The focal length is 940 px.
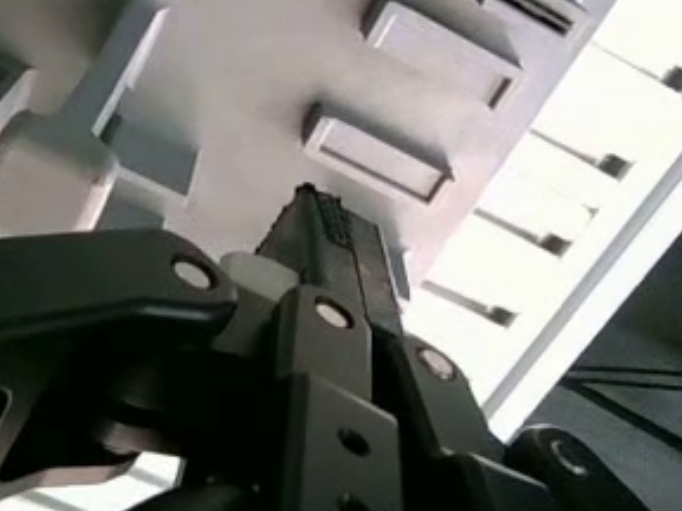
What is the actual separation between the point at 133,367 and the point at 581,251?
1.042 feet

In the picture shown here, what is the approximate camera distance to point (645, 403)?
138.9cm

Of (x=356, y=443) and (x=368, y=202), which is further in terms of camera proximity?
(x=368, y=202)

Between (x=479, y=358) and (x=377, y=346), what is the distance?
0.998 feet

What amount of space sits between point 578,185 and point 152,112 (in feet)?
0.565

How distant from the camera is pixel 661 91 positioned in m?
0.371

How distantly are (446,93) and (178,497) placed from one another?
29.0cm

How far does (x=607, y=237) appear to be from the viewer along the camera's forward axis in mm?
400

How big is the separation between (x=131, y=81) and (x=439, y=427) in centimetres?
23.8

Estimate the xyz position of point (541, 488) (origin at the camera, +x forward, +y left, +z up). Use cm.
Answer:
(10.4, -2.2, -2.6)

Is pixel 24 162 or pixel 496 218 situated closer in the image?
pixel 24 162

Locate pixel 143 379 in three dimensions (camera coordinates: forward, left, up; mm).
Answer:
(113, 24, -15)

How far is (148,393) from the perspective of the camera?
0.373 ft

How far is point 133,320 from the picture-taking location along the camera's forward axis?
106 millimetres

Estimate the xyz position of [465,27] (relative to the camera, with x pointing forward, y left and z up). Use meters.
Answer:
(0.347, -0.044, 0.082)

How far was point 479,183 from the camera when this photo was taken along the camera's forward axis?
1.242 ft

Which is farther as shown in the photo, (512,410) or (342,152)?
(512,410)

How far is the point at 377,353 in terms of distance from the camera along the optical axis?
13.0 cm

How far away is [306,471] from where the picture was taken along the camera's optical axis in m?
0.088

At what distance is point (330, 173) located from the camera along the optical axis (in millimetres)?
374

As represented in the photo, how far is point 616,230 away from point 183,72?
18.8 cm

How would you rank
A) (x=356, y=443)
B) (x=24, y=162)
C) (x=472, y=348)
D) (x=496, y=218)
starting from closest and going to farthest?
(x=356, y=443) → (x=24, y=162) → (x=496, y=218) → (x=472, y=348)

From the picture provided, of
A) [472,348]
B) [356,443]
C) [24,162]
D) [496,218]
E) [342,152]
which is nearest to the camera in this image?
[356,443]
